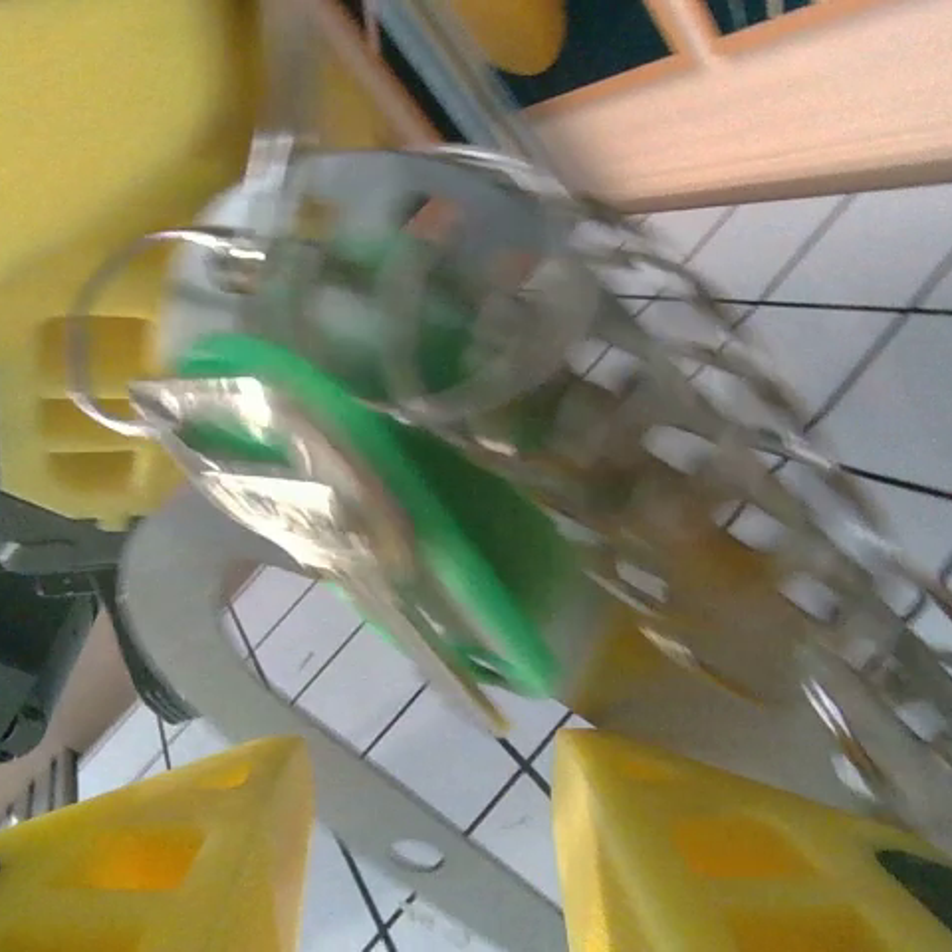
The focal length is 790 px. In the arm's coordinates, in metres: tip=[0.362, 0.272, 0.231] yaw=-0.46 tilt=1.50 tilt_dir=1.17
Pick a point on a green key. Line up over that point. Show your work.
Green key: pixel (415, 518)
Spot straight below the gripper: below the picture
Error right in the picture ≈ 0.022 m
Error up in the picture ≈ -0.001 m
Picture right, in the arm's axes = (cos(yaw), sin(yaw)) = (cos(-0.46), sin(-0.46)) = (0.896, -0.444)
Picture up, in the arm's axes = (-sin(yaw), cos(yaw)) = (0.444, 0.896)
Move = error right × picture right + error up × picture up = 0.022 × (0.896, -0.444) + (-0.001) × (0.444, 0.896) = (0.019, -0.011) m
Goal = tip + move = (0.362, 0.272) + (0.019, -0.011) = (0.381, 0.261) m
Distance to move = √(0.019² + (-0.011)²) = 0.022 m
Lined up to begin with (within 0.02 m)? 0.022 ≥ 0.02, so no
